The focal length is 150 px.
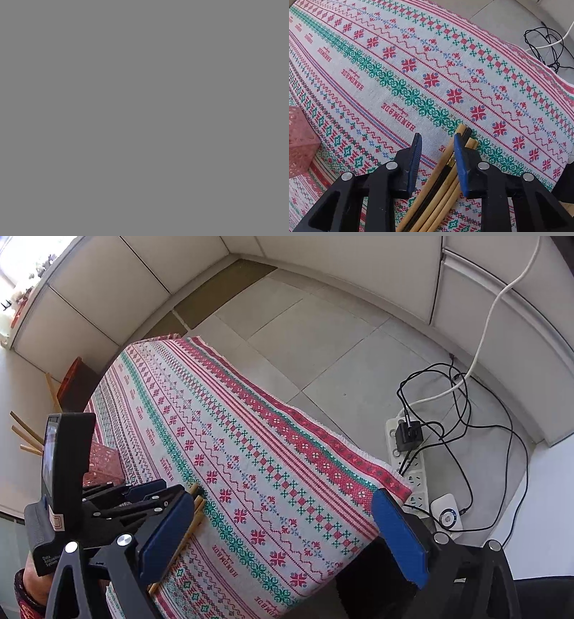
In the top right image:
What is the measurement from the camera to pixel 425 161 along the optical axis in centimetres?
14.3

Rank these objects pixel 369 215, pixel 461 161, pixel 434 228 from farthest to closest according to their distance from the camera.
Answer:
1. pixel 434 228
2. pixel 461 161
3. pixel 369 215

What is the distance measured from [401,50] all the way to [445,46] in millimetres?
48

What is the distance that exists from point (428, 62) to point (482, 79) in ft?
0.191

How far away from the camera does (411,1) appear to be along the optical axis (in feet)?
0.497

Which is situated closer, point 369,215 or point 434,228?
point 369,215

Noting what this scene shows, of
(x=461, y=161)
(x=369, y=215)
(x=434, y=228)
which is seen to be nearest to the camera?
(x=369, y=215)

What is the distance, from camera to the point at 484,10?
0.416 metres

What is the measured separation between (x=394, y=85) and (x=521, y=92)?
0.445 ft

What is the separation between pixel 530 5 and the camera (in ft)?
1.218

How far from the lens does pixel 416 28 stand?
0.148 meters

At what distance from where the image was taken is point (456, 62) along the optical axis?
0.475ft

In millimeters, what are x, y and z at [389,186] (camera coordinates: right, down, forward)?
(-22, 37, 70)

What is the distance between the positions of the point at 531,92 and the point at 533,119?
1.18 inches

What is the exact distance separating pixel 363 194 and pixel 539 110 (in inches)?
7.11

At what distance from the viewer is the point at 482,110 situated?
5.61 inches

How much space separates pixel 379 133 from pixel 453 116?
0.077 meters

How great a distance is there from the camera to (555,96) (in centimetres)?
13.5

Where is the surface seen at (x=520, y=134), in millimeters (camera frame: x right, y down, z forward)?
(94, 22, 138)

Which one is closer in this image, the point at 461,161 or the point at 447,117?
the point at 461,161

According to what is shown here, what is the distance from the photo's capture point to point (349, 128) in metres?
0.147

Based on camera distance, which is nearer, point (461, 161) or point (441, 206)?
point (461, 161)

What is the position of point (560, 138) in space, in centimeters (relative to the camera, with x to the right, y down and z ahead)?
(16.2, 3.3, 13.4)
